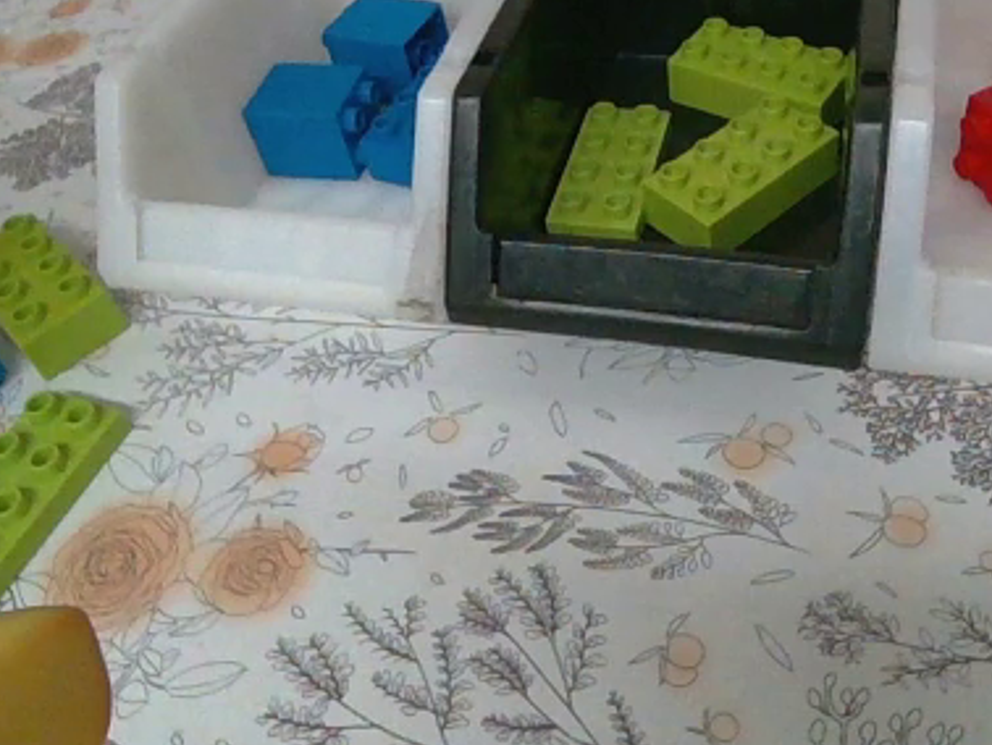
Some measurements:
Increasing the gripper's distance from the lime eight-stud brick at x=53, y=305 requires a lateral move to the right.
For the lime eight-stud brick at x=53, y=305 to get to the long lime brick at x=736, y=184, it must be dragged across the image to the right.
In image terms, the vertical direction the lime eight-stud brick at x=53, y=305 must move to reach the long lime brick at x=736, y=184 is up.
